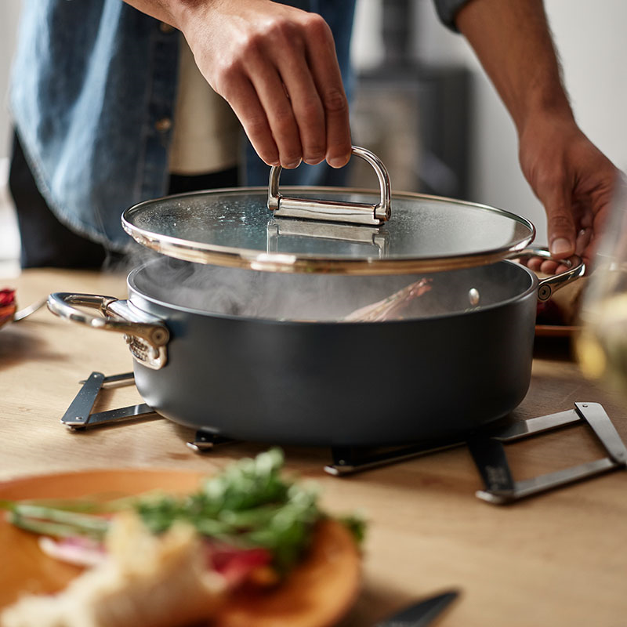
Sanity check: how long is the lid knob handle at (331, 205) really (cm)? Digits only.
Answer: 8.8
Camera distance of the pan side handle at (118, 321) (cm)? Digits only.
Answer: 76.2
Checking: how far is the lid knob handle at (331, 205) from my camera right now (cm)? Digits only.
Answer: 87.3
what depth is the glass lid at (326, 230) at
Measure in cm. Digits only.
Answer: 84.4
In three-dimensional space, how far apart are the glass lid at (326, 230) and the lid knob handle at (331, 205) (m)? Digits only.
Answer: 0.035
